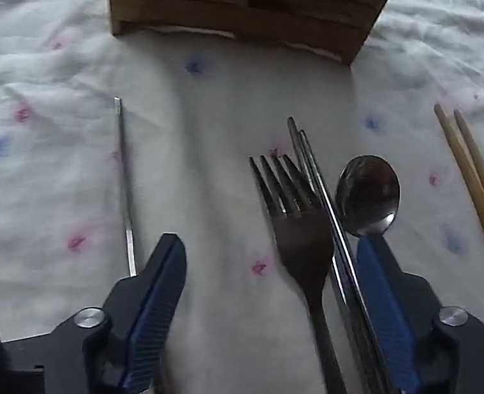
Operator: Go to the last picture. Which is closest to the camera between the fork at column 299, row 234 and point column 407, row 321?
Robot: point column 407, row 321
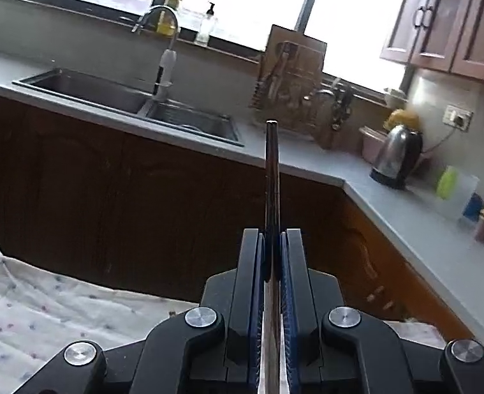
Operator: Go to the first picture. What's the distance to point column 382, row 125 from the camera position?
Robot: 19.9 cm
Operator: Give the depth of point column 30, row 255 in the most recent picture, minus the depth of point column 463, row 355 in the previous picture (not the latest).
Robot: 118.4 cm
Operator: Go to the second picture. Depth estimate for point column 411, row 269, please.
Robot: 85.5 cm
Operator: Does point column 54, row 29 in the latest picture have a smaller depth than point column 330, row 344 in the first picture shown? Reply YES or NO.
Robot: NO
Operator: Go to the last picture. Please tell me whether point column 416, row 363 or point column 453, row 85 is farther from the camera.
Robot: point column 453, row 85
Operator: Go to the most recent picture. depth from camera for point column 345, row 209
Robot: 124.1 cm
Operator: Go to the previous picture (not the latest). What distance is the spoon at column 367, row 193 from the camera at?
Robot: 16.0 cm
